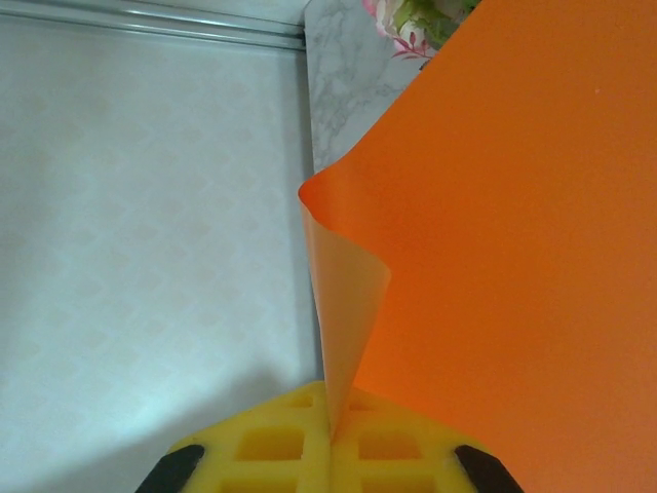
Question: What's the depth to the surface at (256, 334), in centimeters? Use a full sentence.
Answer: From where the picture was taken, the surface at (256, 334) is about 62.6 centimeters away.

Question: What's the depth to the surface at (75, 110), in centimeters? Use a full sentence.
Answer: From where the picture was taken, the surface at (75, 110) is about 50.4 centimeters away.

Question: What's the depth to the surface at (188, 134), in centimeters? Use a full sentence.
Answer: From where the picture was taken, the surface at (188, 134) is about 56.7 centimeters away.

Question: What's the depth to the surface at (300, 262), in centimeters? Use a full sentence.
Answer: From where the picture was taken, the surface at (300, 262) is about 65.4 centimeters away.

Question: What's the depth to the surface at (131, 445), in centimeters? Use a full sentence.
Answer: From where the picture was taken, the surface at (131, 445) is about 55.2 centimeters away.

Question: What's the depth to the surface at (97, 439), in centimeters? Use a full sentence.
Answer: From where the picture was taken, the surface at (97, 439) is about 53.2 centimeters away.

